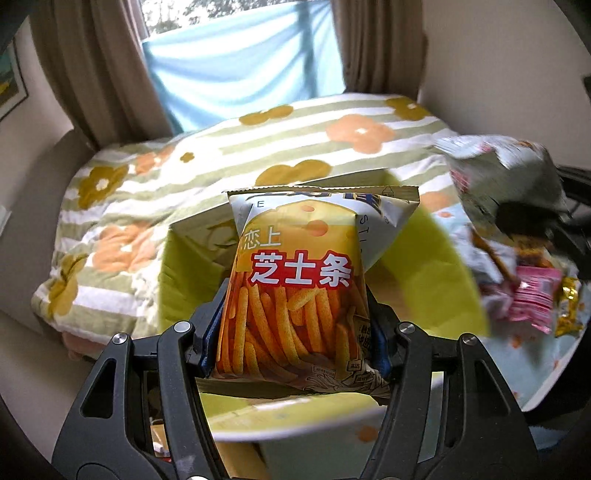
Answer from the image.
What depth does the camera see the point at column 203, row 309 at?

about 3.3 inches

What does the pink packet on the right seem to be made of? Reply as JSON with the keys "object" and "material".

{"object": "pink packet", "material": "plastic film"}

What is the distance between the camera and the yellow-orange cheese stick bag at column 296, row 266?

about 3.1 inches

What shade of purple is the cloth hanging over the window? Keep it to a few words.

It's light blue, not purple.

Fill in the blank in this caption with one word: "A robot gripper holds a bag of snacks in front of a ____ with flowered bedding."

bed

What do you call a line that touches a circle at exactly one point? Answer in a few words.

A tangent line

